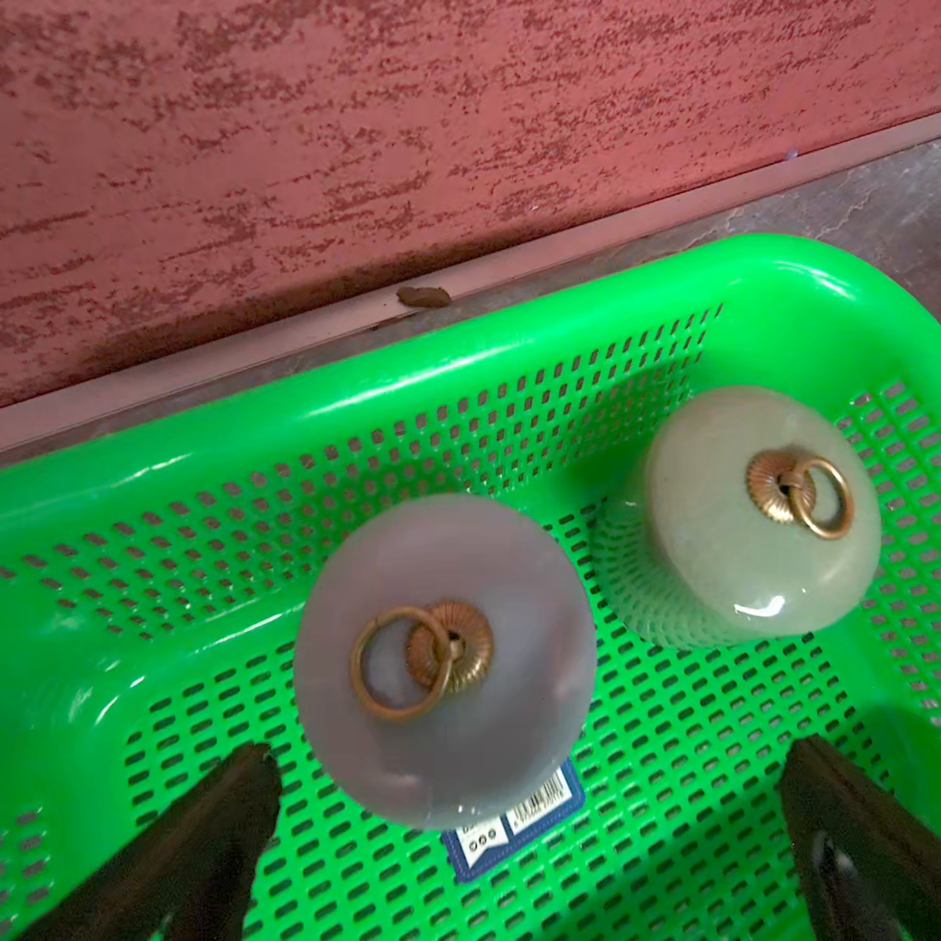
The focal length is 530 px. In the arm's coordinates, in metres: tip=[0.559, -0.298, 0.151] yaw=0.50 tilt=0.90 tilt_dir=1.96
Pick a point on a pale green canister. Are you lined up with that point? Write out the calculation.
Pale green canister: pixel (751, 504)
Spot straight below the gripper: (508, 754)
Error right in the image ≈ 0.073 m
Error up in the image ≈ 0.062 m
Image right, in the arm's axes = (cos(yaw), sin(yaw)) = (cos(0.50), sin(0.50)) = (0.878, 0.479)
Image up, in the arm's axes = (-sin(yaw), cos(yaw)) = (-0.479, 0.878)
Move = error right * image right + error up * image up = 0.073 * (0.878, 0.479) + 0.062 * (-0.479, 0.878) = (0.034, 0.089) m
Goal = tip + move = (0.559, -0.298) + (0.034, 0.089) = (0.593, -0.209) m
Length of the move = sqrt(0.034^2 + 0.089^2) = 0.095 m
Lined up (within 0.02 m)? 0.095 >= 0.02, so no
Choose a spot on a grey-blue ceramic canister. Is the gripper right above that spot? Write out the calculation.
Grey-blue ceramic canister: pixel (447, 659)
Spot straight below the gripper: (508, 754)
Error right in the image ≈ -0.016 m
Error up in the image ≈ 0.019 m
Image right, in the arm's axes = (cos(yaw), sin(yaw)) = (cos(0.50), sin(0.50)) = (0.878, 0.479)
Image up, in the arm's axes = (-sin(yaw), cos(yaw)) = (-0.479, 0.878)
Move = error right * image right + error up * image up = -0.016 * (0.878, 0.479) + 0.019 * (-0.479, 0.878) = (-0.023, 0.009) m
Goal = tip + move = (0.559, -0.298) + (-0.023, 0.009) = (0.536, -0.289) m
Length of the move = sqrt((-0.023)^2 + 0.009^2) = 0.025 m
Lined up (within 0.02 m)? 0.025 >= 0.02, so no
